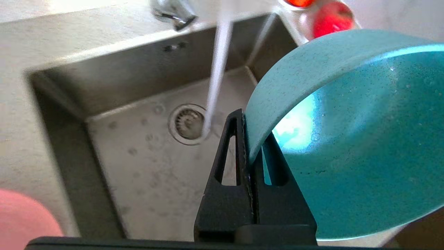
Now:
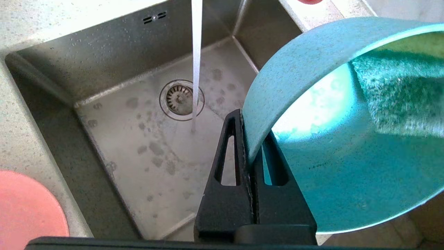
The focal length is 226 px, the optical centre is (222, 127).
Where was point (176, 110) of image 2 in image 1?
[183, 134]
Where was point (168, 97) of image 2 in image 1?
[177, 120]
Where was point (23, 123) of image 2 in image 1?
[38, 143]
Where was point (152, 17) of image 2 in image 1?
[172, 46]
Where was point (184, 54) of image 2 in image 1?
[198, 79]
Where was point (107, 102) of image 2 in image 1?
[117, 120]
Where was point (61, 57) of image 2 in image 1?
[81, 77]
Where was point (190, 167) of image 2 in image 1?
[192, 192]
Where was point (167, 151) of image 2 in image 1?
[171, 174]
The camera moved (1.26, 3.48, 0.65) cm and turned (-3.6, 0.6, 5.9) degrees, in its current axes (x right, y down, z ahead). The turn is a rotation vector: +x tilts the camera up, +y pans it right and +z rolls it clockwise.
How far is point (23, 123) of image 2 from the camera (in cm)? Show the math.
In image 1: (38, 143)
Lens distortion: small
With the camera's turn undone = (38, 143) rotated by (3.6, -0.6, -5.9) degrees = (37, 148)
Parallax in y = 148 − 123 = 25 px
Pixels from centre = 148 − 127 = 21 px
Depth = (focal length × move down − pixels from centre × move ahead) / parallax = (226 × 3.48 − 21 × 0.65) / 25 = (786.48 − 13.65) / 25 = 772.83 / 25 = 30.9 cm
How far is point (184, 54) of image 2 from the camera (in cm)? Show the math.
In image 1: (198, 79)
Lens distortion: small
With the camera's turn undone = (198, 79) rotated by (3.6, -0.6, -5.9) degrees = (190, 67)
Parallax in y = 67 − 54 = 13 px
Pixels from centre = 67 − 127 = -60 px
Depth = (focal length × move down − pixels from centre × move ahead) / parallax = (226 × 3.48 − (-60) × 0.65) / 13 = (786.48 − (-39)) / 13 = 825.48 / 13 = 63.5 cm
